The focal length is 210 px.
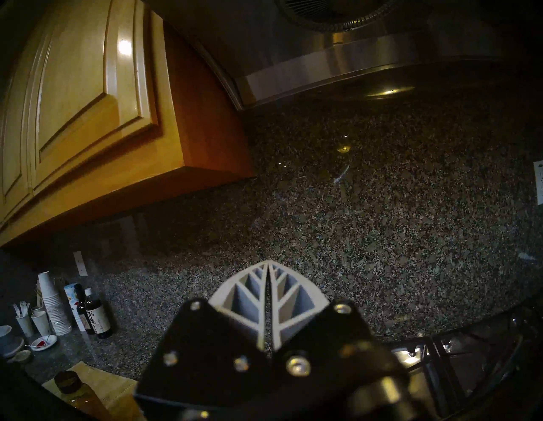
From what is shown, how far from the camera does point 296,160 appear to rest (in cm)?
48.3

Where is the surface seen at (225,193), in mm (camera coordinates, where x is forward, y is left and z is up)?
(542, 112, 40)

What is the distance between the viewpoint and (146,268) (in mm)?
650

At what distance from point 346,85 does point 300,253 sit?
393 mm

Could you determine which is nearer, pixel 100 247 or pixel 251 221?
pixel 251 221

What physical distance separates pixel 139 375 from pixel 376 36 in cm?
97.8

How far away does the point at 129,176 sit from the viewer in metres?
0.274

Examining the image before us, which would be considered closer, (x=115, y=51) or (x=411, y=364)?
(x=115, y=51)

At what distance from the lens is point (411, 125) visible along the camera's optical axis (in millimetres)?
408

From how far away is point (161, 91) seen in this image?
0.244 meters

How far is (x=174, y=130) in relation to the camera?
0.806 feet

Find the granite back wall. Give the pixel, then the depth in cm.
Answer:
(382, 205), 44.4 cm

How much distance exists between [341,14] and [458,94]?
0.332 metres

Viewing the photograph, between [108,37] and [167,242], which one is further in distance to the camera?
[167,242]

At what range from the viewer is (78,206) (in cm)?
32.1

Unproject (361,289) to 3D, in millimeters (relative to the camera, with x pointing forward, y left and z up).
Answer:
(475, -225, -193)

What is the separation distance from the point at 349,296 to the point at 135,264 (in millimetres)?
676

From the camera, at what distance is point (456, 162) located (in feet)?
1.276
